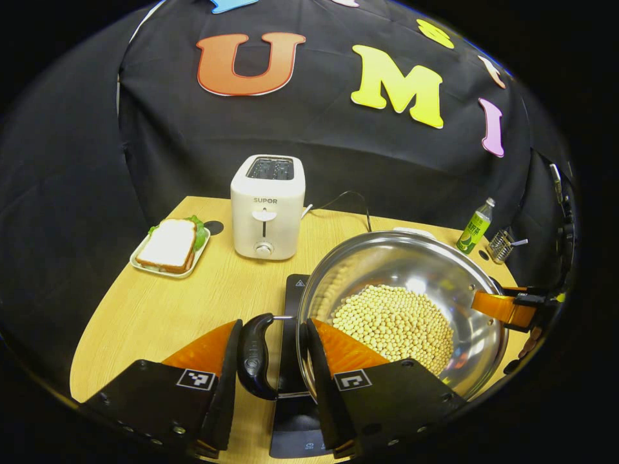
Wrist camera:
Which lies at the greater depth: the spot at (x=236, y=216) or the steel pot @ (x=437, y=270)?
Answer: spot at (x=236, y=216)
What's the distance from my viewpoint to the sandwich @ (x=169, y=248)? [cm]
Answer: 28.5
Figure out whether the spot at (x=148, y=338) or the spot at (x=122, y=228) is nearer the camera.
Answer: spot at (x=148, y=338)
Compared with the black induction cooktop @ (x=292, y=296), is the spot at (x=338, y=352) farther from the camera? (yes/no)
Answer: No
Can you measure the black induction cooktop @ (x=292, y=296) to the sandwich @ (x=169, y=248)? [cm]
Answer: 22.1
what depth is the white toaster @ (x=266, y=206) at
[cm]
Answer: 28.8
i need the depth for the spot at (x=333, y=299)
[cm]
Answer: 19.5
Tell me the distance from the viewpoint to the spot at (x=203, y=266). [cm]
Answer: 31.4
